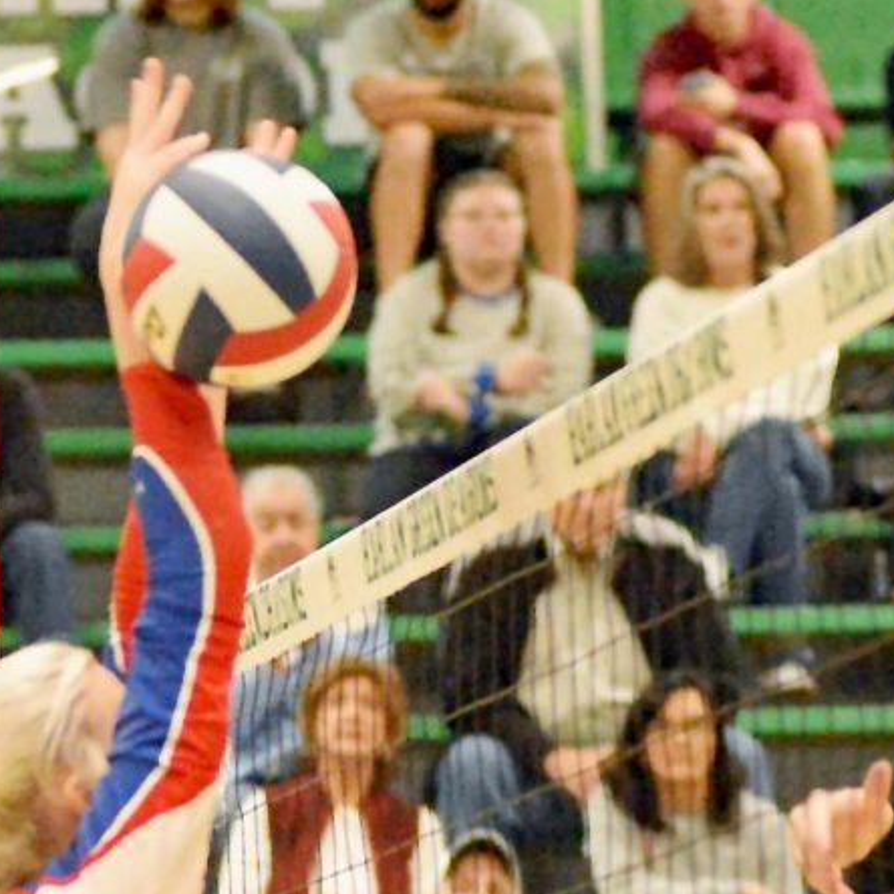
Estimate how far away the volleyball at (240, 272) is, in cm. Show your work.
Endpoints: (244, 149), (244, 394)
Physical size ~ 27.9 cm
Size in the image = 394 - 149 = 245 px
Focal length ~ 7790 px
Depth = focal length * physical size / size in the image = 7790 * 27.9 / 245 = 887.1 cm
